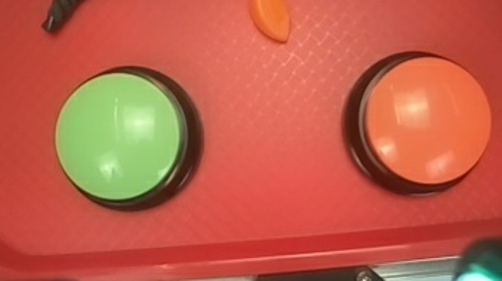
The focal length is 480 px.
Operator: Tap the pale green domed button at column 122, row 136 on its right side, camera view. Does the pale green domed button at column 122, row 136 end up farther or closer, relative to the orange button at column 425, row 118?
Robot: farther
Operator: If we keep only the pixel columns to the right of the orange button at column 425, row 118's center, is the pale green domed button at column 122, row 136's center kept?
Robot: no
